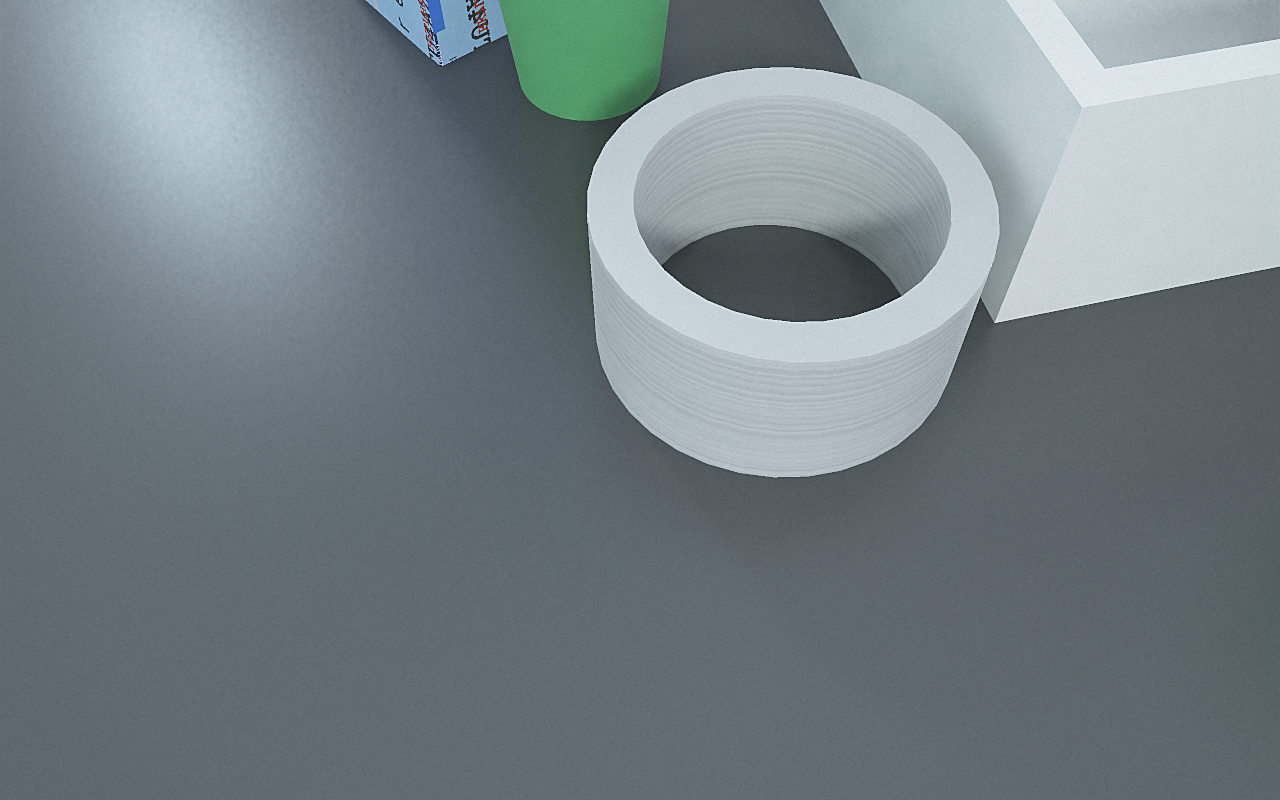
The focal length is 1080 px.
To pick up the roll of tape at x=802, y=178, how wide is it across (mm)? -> Approximately 92 millimeters.
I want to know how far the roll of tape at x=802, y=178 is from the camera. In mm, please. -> About 304 millimeters.
